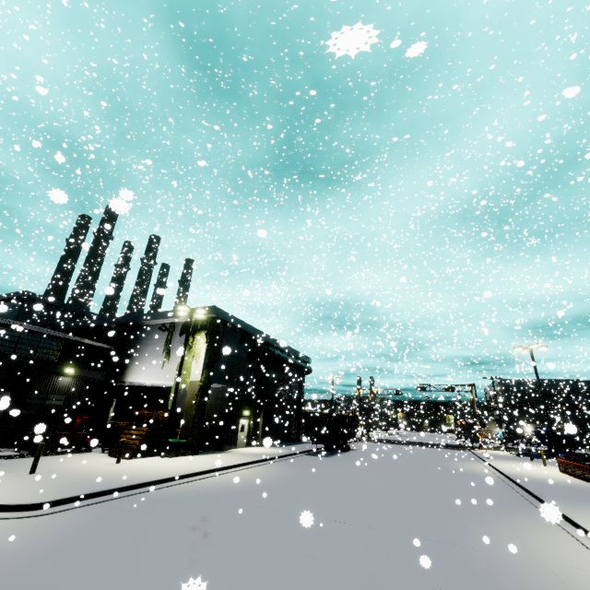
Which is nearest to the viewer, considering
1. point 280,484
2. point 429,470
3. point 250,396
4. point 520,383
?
point 280,484

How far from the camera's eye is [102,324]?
28.0 metres

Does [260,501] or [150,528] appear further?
[260,501]

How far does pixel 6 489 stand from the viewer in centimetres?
1015

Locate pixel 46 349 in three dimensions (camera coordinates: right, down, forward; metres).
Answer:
(-18.07, 3.99, 21.45)

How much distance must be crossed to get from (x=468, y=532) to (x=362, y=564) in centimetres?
486

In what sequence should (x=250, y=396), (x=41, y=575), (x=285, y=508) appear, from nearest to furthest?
(x=41, y=575) < (x=285, y=508) < (x=250, y=396)

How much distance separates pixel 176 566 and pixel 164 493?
6.39 meters

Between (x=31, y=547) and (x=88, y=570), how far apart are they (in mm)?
2051

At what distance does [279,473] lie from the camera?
17297 mm

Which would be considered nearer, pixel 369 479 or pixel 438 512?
pixel 438 512

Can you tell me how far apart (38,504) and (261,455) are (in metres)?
15.4

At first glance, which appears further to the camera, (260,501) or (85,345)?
(85,345)

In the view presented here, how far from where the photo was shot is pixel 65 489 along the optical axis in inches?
412

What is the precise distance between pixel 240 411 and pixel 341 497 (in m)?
15.9

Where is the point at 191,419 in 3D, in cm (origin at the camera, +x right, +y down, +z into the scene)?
(-734, 884, 2088)

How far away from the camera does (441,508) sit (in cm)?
1194

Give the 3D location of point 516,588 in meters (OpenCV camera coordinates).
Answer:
(4.67, 6.18, 6.21)

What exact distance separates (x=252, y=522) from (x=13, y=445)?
19.8 m

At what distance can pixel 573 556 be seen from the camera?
26.3 ft

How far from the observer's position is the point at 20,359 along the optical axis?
1988cm

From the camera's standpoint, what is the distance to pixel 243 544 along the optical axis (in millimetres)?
7555

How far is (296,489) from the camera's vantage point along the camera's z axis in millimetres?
13586
